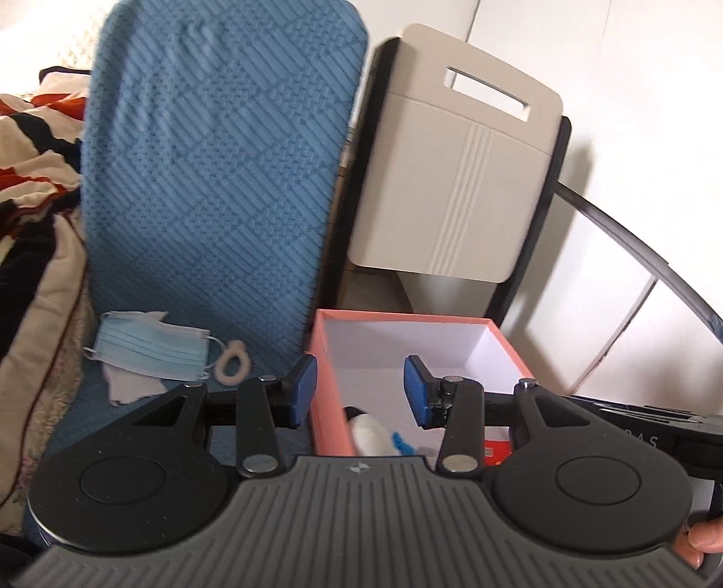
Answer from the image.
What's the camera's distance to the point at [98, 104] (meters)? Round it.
0.28
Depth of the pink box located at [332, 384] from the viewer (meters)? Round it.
0.36
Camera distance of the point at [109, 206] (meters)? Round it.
0.35
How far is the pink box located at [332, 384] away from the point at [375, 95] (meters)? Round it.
0.34
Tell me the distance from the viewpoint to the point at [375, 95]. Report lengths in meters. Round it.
0.36
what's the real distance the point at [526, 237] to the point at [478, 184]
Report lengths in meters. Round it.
0.15
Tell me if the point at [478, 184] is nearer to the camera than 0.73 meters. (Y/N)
Y
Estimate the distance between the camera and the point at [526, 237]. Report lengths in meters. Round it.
0.52
